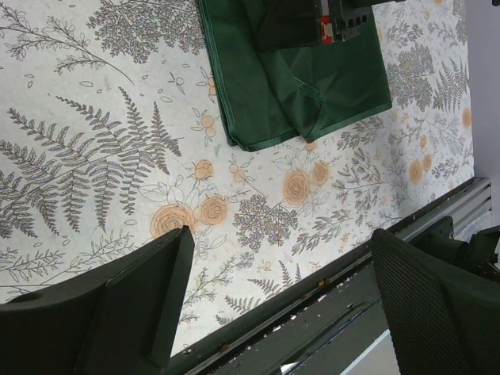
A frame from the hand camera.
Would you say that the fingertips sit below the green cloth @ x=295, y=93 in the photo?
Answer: yes
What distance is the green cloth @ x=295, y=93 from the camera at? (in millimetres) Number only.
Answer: 357
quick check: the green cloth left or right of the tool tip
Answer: right
